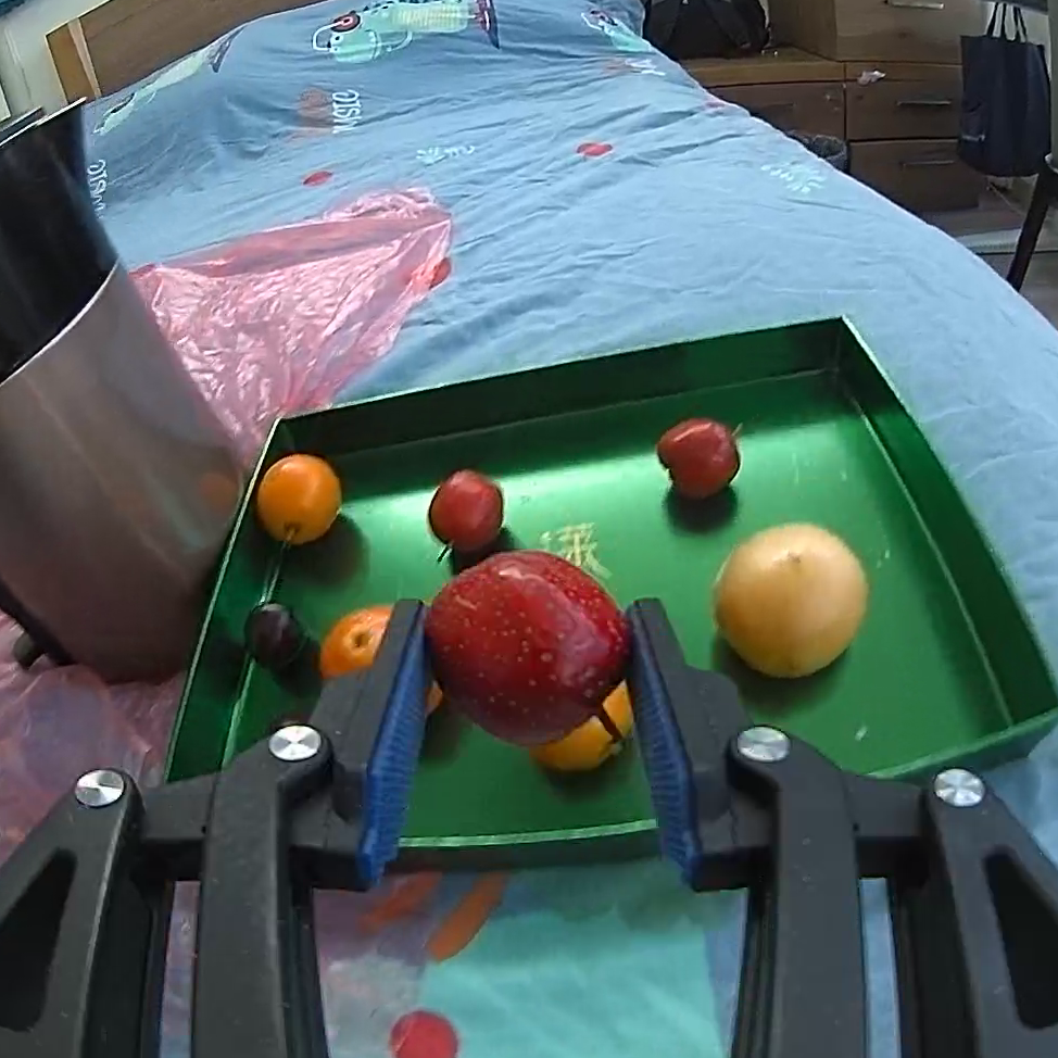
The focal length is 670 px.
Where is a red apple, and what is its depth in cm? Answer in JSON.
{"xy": [528, 645], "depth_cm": 10.2}
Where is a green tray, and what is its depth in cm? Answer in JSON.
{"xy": [927, 512], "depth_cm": 23.5}
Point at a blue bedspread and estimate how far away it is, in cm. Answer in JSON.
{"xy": [655, 192], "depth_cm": 54.4}
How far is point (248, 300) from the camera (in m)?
0.513
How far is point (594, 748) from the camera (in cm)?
18.5
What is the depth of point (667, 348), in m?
0.314
